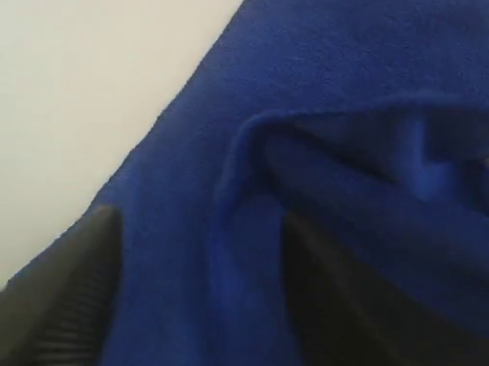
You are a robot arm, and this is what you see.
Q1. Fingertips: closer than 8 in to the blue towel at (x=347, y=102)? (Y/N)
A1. Y.

